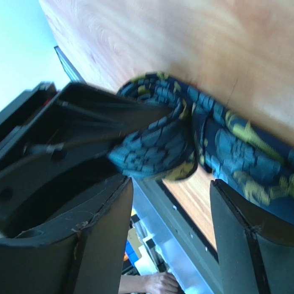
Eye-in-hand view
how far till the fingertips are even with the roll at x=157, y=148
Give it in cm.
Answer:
2.4 centimetres
